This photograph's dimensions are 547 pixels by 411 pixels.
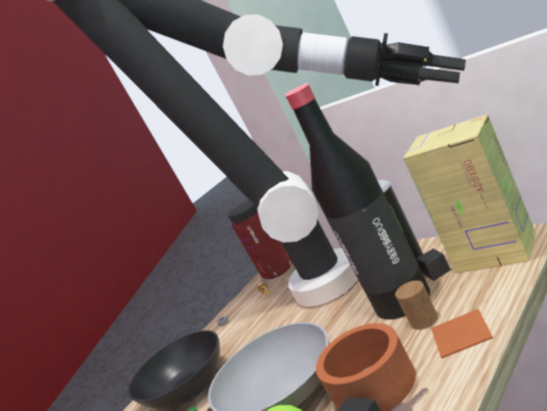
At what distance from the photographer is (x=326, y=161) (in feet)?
2.271

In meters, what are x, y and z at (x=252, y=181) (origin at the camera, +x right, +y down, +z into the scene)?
(-0.029, -0.033, 0.829)

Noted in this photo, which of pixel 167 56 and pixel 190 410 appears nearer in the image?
pixel 190 410

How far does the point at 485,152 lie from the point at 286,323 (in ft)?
1.233

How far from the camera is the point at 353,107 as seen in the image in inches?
47.33

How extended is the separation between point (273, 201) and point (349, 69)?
21.3 cm

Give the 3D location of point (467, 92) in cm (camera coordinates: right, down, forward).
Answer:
(33.9, -19.7, 104.4)

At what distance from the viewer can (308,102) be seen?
2.238 feet

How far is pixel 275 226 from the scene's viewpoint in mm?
835

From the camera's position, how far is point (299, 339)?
2.517 feet

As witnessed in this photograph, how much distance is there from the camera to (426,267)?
0.776 metres

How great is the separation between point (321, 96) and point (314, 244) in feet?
6.154

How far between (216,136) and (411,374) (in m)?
0.392

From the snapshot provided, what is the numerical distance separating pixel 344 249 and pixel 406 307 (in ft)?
0.336

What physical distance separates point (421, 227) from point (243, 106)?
147.5 cm

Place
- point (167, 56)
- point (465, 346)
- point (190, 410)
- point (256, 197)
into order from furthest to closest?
point (256, 197), point (167, 56), point (190, 410), point (465, 346)

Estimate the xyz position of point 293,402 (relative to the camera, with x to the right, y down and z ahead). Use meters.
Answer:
(0.021, 0.210, 0.646)

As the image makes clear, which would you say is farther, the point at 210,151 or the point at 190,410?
the point at 210,151

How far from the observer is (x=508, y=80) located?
992 millimetres

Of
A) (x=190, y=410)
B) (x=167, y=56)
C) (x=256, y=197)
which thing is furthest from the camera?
(x=256, y=197)

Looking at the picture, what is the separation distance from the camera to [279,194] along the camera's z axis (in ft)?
2.701

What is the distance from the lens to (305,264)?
2.857ft

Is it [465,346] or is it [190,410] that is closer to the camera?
[465,346]
